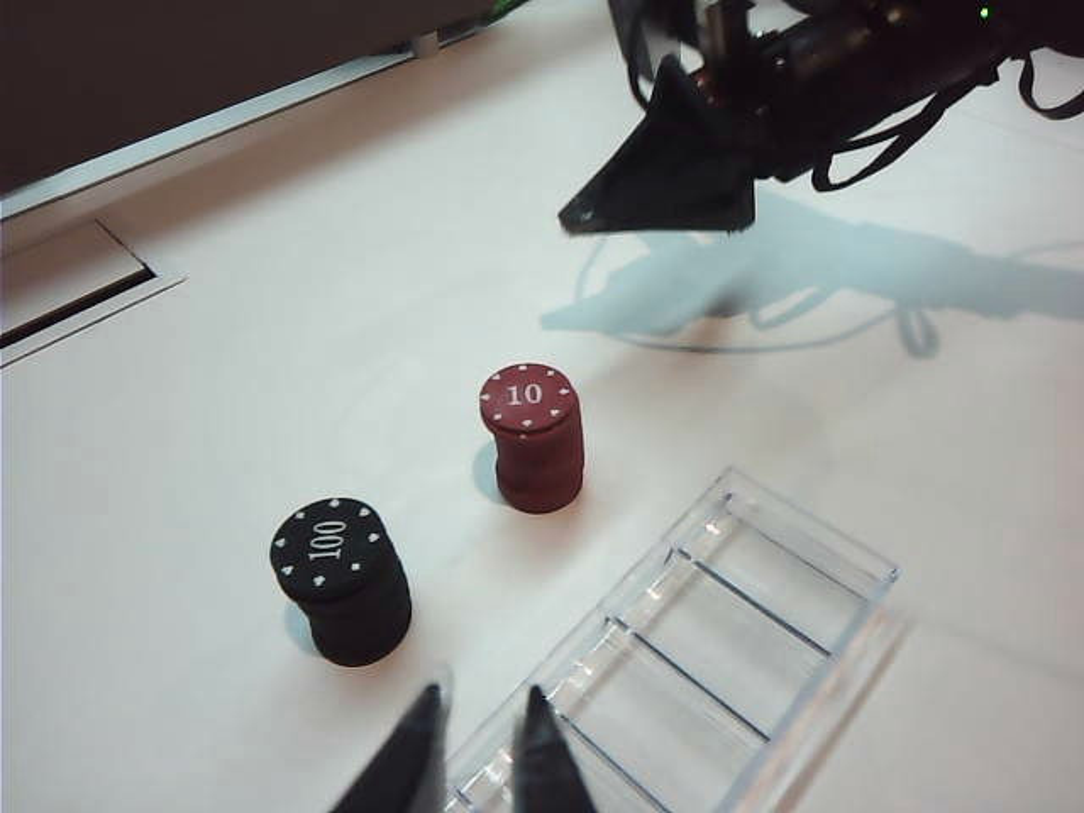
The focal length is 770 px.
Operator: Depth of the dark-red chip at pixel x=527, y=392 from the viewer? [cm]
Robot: 31.6 centimetres.
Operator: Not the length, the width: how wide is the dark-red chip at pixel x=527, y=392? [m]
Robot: 0.036 metres.
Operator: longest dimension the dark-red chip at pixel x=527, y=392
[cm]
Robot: 6.5 centimetres.
